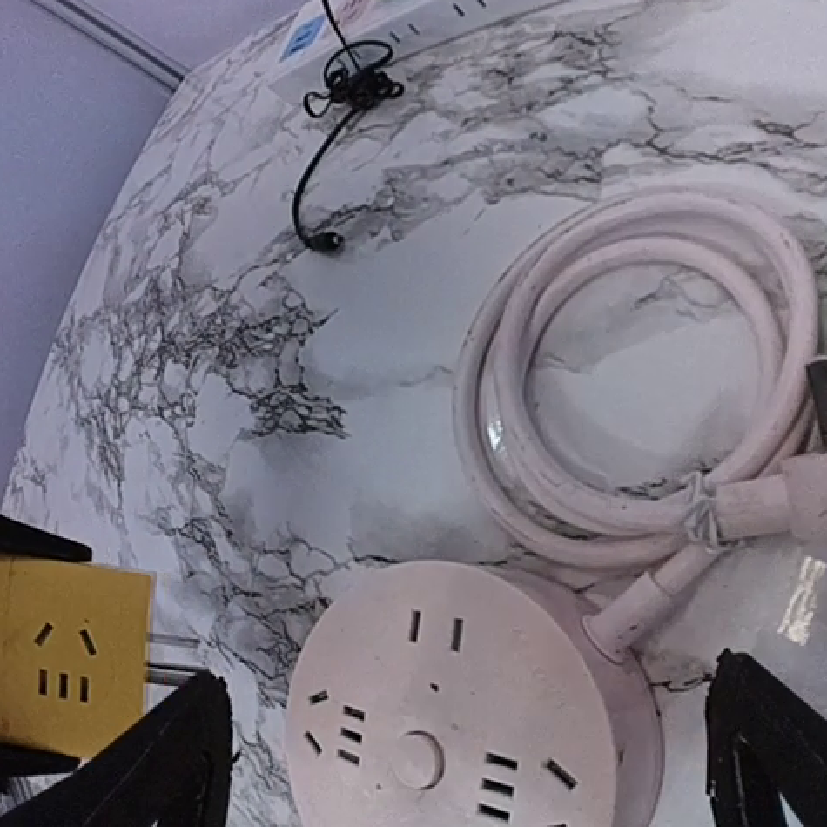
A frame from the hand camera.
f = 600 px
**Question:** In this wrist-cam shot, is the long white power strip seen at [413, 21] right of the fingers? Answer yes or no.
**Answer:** No

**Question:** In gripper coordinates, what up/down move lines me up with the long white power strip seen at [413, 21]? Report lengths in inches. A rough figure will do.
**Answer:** up 6

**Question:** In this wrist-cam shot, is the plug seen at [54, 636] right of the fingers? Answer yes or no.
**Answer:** No

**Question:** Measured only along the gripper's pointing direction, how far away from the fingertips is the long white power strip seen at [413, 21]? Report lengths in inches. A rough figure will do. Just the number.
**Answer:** 10

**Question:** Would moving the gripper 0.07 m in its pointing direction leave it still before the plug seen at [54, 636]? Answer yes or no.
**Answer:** No

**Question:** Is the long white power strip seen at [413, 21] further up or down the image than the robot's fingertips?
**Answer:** Up

